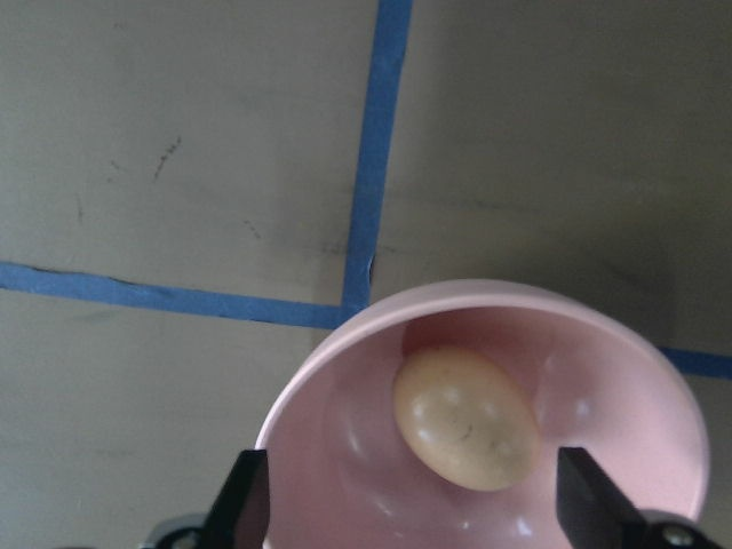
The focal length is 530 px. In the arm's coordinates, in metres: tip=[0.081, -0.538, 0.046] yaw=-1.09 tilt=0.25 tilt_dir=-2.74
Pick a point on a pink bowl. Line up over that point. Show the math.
Pink bowl: pixel (351, 488)
Spot straight below the gripper: (405, 407)
Offset right in the picture ≈ -0.020 m
Offset up in the picture ≈ -0.029 m
Picture right, in the arm's axes = (cos(yaw), sin(yaw)) = (cos(-1.09), sin(-1.09)) = (0.462, -0.887)
Picture up, in the arm's axes = (-sin(yaw), cos(yaw)) = (0.887, 0.462)
Move = offset right * picture right + offset up * picture up = -0.020 * (0.462, -0.887) + (-0.029) * (0.887, 0.462) = (-0.035, 0.004) m
New position = tip + move = (0.081, -0.538) + (-0.035, 0.004) = (0.046, -0.534) m
Distance to move = sqrt((-0.035)^2 + 0.004^2) = 0.035 m
Lined up before the move (within 0.02 m)? 0.035 >= 0.02, so no
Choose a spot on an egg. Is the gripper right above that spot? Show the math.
Egg: pixel (463, 416)
Spot straight below the gripper: (405, 407)
Offset right in the picture ≈ 0.021 m
Offset up in the picture ≈ -0.002 m
Picture right, in the arm's axes = (cos(yaw), sin(yaw)) = (cos(-1.09), sin(-1.09)) = (0.462, -0.887)
Picture up, in the arm's axes = (-sin(yaw), cos(yaw)) = (0.887, 0.462)
Move = offset right * picture right + offset up * picture up = 0.021 * (0.462, -0.887) + (-0.002) * (0.887, 0.462) = (0.008, -0.020) m
New position = tip + move = (0.081, -0.538) + (0.008, -0.020) = (0.089, -0.558) m
Distance to move = sqrt(0.008^2 + (-0.020)^2) = 0.022 m
Lined up (within 0.02 m)? 0.022 >= 0.02, so no
